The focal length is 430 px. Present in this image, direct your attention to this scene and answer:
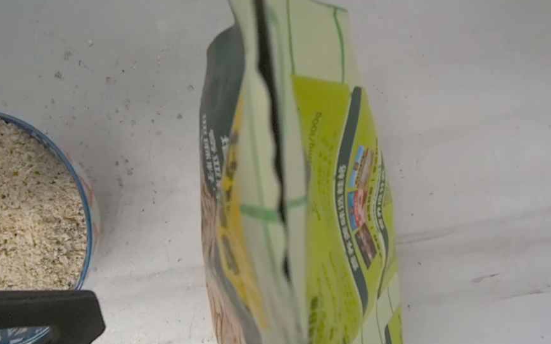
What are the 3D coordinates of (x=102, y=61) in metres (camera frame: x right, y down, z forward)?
(-0.108, -0.065, 0.278)

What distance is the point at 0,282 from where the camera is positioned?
0.741 feet

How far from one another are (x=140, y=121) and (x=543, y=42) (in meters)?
0.253

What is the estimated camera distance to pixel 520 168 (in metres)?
0.253

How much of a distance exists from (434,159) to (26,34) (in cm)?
26.8

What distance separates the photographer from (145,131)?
0.906 feet

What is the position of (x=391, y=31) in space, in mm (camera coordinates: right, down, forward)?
(72, -80, 259)

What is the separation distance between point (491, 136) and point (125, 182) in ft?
0.758

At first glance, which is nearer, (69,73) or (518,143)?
(518,143)

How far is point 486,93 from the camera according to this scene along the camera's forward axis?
0.835 feet

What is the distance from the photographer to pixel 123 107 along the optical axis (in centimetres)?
27.7

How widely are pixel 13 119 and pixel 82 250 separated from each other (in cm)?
7.1

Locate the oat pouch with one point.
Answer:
(301,195)

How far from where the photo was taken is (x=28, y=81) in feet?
0.928

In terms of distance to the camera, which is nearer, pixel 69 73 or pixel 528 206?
pixel 528 206

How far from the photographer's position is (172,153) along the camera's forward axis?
0.274m

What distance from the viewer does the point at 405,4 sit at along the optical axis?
0.258 meters
